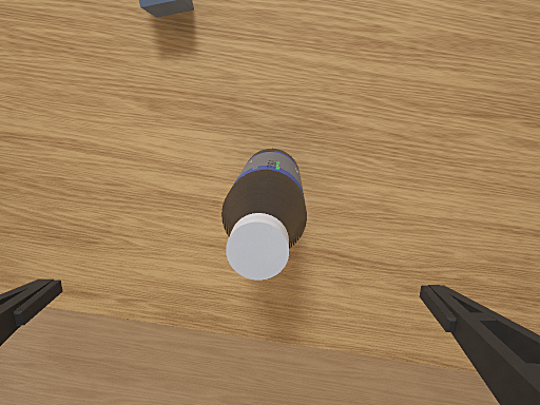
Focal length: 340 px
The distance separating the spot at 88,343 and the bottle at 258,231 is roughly 1645 mm.
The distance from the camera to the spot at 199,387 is 1518 mm.
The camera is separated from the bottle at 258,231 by 158 mm.
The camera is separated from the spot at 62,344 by 1484 mm.
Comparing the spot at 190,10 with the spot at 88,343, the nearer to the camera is the spot at 190,10.
